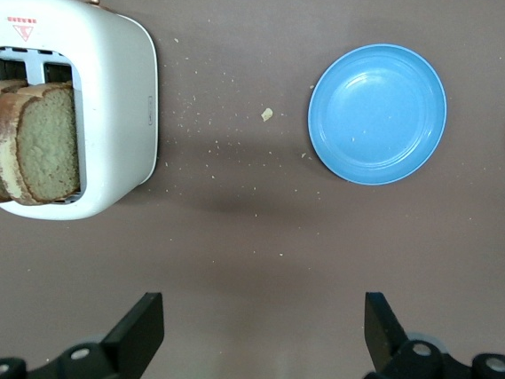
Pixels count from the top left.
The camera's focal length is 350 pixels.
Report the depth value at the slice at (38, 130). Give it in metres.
0.293 metres

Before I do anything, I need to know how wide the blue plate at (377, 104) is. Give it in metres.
0.198 metres

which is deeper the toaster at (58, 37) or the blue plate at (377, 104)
The blue plate

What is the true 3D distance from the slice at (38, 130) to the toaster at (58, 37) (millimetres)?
88 millimetres

